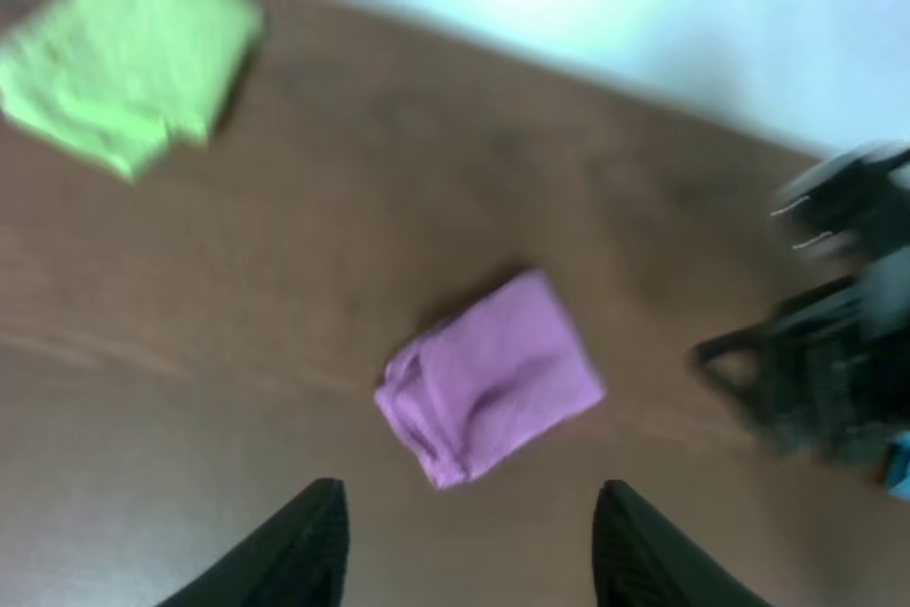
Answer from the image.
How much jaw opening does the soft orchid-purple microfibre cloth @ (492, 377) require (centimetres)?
10.7cm

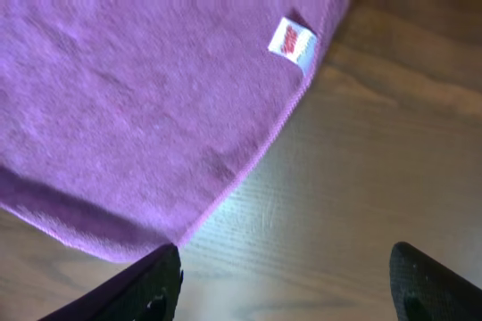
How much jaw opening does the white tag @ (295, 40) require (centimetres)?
2.8cm

